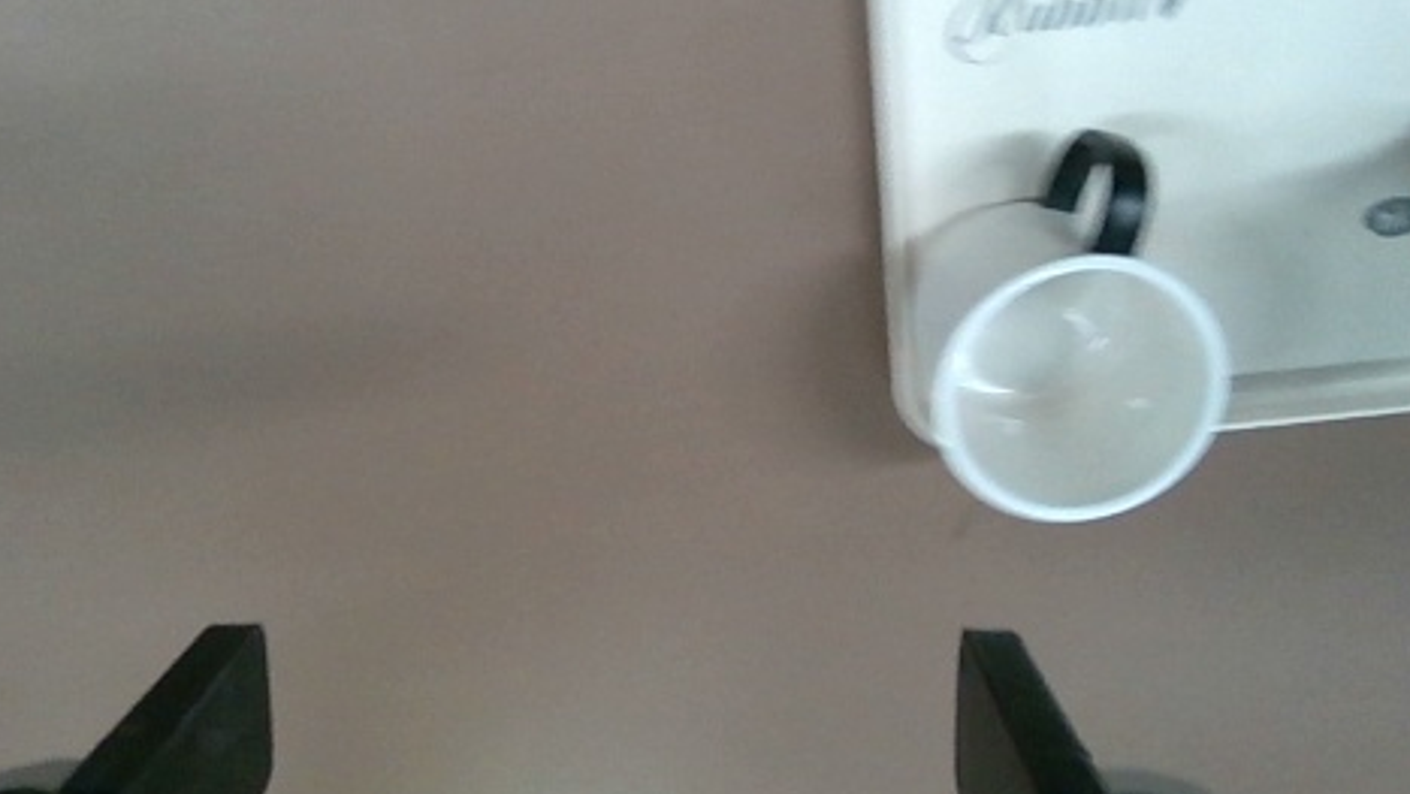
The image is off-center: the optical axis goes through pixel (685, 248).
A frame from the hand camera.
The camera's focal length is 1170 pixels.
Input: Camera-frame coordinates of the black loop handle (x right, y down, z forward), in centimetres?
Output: (13.9, -3.5, 39.8)
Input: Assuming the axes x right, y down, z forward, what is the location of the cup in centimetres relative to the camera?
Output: (15.7, 4.9, 47.0)
